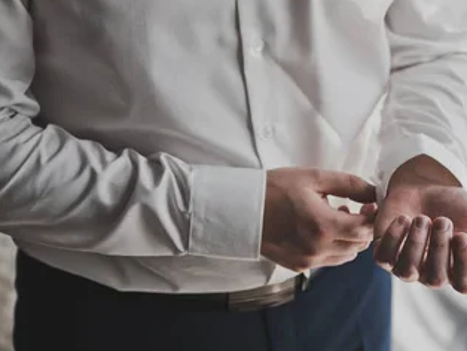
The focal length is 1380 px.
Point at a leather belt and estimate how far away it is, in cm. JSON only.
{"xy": [265, 295], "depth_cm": 143.5}
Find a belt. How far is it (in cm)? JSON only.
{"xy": [194, 301], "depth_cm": 142.6}
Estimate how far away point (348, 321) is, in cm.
150.6
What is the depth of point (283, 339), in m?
1.44
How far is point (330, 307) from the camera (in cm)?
148.7
